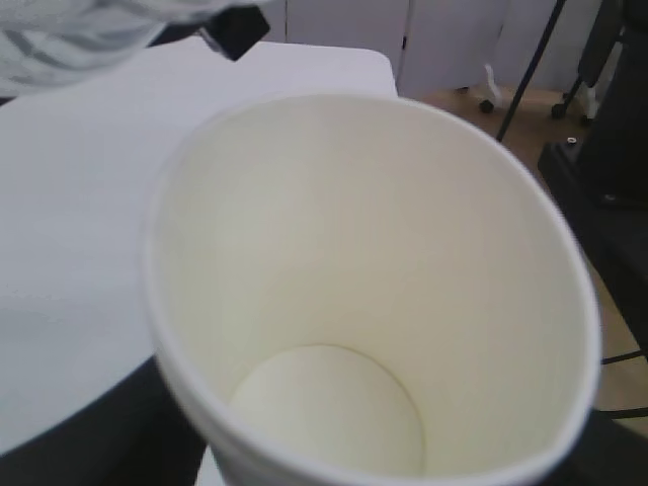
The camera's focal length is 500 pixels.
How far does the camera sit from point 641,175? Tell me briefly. The z-distance from the camera to point 641,175 is 34 centimeters.
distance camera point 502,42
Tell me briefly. From the lens, point 502,42 is about 195 centimeters away.
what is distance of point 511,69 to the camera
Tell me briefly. Point 511,69 lies at roughly 205 centimeters from the camera.
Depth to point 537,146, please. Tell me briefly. Measured from the camera, point 537,146 is 192 centimeters away.
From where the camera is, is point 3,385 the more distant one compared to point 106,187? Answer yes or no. No.
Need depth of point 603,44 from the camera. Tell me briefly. Point 603,44 lies at roughly 163 centimeters from the camera.
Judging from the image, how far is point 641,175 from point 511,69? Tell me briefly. In the real scene, point 641,175 and point 511,69 are separated by 189 centimeters, point to point.
